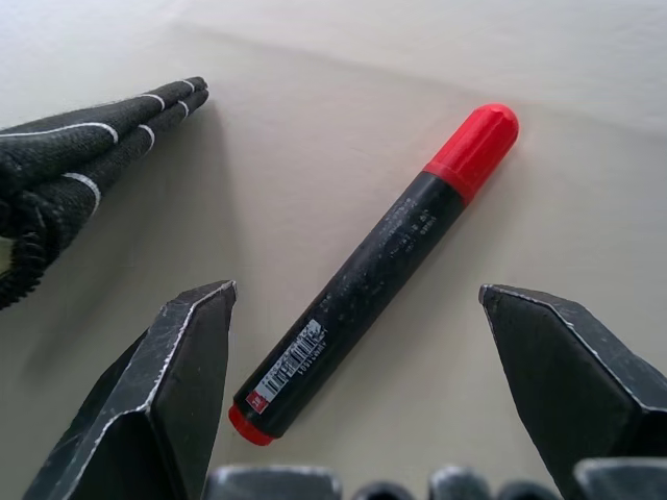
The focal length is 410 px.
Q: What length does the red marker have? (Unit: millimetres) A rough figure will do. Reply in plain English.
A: The longest side of the red marker is approximately 124 mm.
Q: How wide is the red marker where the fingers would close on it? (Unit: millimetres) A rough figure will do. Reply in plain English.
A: Measured across, the red marker comes to 17 mm.
